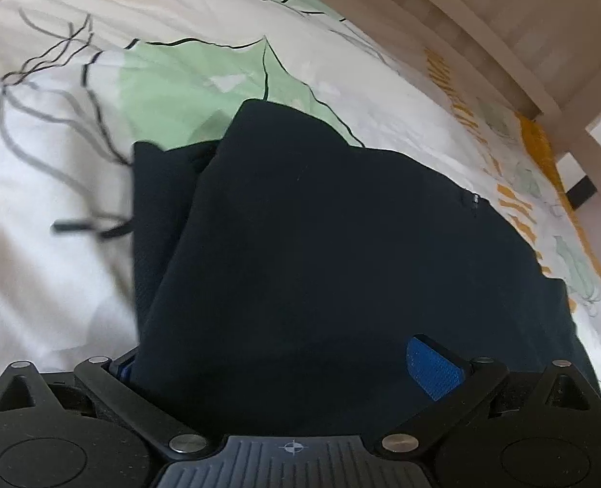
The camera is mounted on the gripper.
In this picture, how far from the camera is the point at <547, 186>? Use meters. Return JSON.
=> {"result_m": 0.736}
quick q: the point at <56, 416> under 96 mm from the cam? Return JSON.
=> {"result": true}
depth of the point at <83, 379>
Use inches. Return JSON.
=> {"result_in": 3.0}
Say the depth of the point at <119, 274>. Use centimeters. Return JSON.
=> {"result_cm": 11.7}
